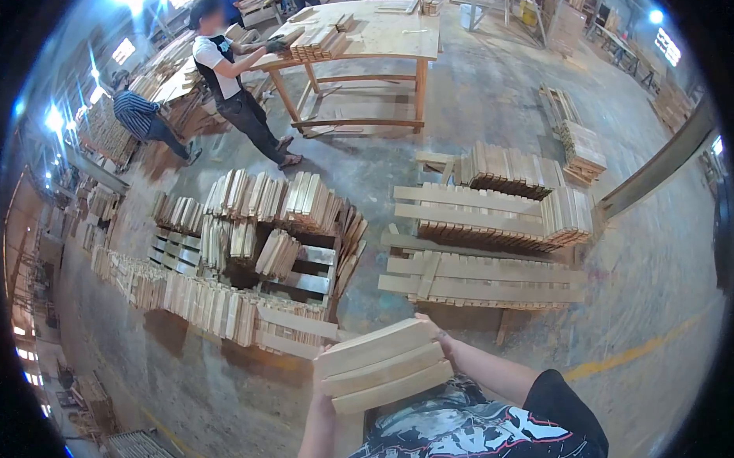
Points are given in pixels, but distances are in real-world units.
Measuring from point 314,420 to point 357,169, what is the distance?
164.3 centimetres

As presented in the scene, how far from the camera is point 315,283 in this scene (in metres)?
1.43

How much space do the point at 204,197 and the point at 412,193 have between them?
6.589ft

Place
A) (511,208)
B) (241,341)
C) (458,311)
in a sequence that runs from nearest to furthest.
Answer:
(241,341) < (511,208) < (458,311)

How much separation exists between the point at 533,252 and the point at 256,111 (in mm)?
2017

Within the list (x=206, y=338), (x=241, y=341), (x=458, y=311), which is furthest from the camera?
(x=206, y=338)

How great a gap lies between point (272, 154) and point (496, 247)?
165.4cm

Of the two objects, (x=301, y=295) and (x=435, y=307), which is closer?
(x=435, y=307)

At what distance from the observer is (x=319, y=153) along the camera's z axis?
1896mm

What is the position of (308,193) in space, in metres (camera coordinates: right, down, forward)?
(-0.315, -0.195, 1.272)

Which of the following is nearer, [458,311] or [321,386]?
[321,386]

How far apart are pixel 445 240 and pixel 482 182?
1.428 feet

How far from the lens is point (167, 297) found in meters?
1.08

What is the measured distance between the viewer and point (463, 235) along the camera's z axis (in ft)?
4.33

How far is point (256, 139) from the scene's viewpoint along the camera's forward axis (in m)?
1.45

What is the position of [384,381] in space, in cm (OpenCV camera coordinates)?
(3.3, 28.5, 38.4)

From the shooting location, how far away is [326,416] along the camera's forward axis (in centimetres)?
37.6

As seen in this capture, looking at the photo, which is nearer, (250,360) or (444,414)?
(444,414)

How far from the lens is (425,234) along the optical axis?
139.7 cm

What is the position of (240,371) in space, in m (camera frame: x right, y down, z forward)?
(-0.940, 1.061, 1.370)

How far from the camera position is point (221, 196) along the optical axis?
1.28 meters

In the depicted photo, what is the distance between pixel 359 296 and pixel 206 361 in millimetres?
1457

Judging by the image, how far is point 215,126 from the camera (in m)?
2.22
